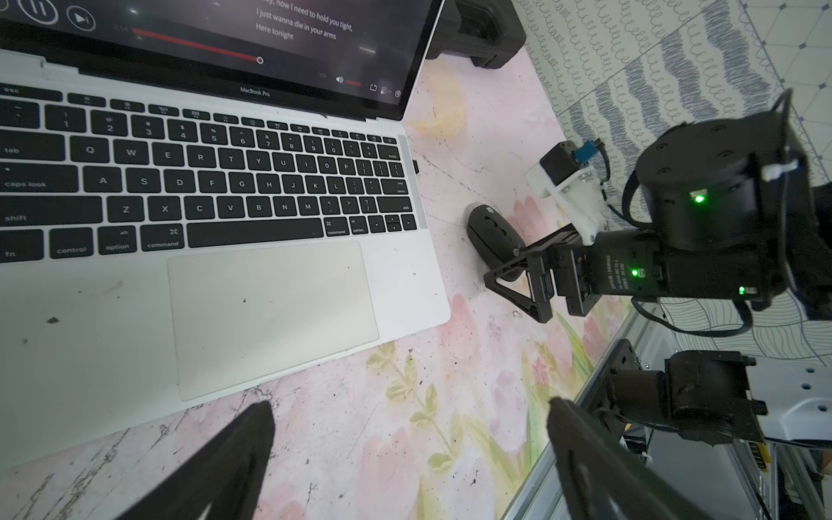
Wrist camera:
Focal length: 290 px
Q1. After a 20cm push forward along its pointing axis, is the end effector still shy of the laptop at pixel (x=270, y=288)?
A1. No

Q2. how far left or right do the fingers have to go to be in line with the laptop at pixel (x=270, y=288)
Answer in cm.
A2. Left 10.4cm

Q3. How much more forward travel do the fingers need to be level with the wireless mouse receiver at pixel (x=416, y=167), in cm?
A3. Around 27.2cm

Q4. Which one, up or down in the camera frame, makes the tool point straight at the wireless mouse receiver at pixel (x=416, y=167)?
A4. Up

Q5. How far should the hand move laterally to line up with the wireless mouse receiver at pixel (x=416, y=167), in cm?
A5. Right 0.6cm

